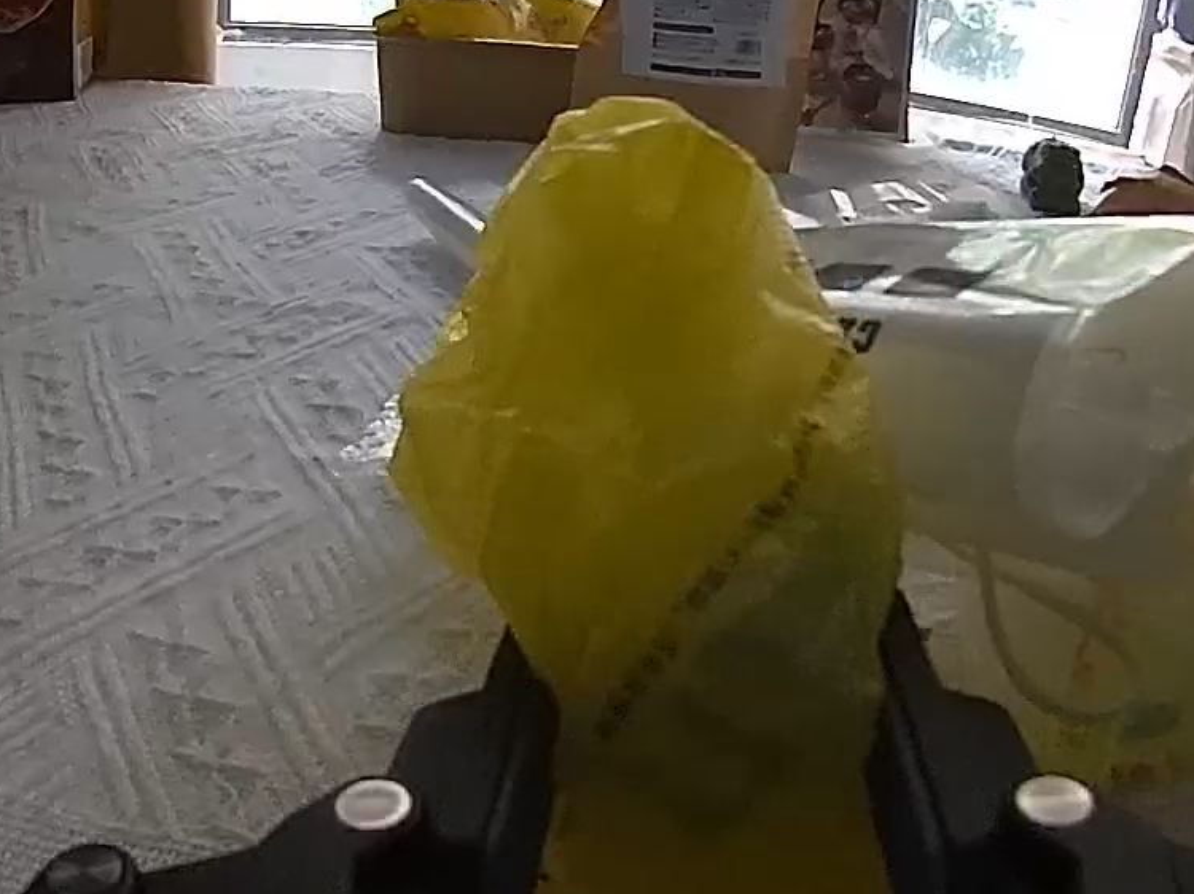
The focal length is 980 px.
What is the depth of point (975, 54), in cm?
229.8
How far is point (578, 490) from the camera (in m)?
0.100
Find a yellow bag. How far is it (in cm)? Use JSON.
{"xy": [640, 446], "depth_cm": 10.1}
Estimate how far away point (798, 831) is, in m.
0.102
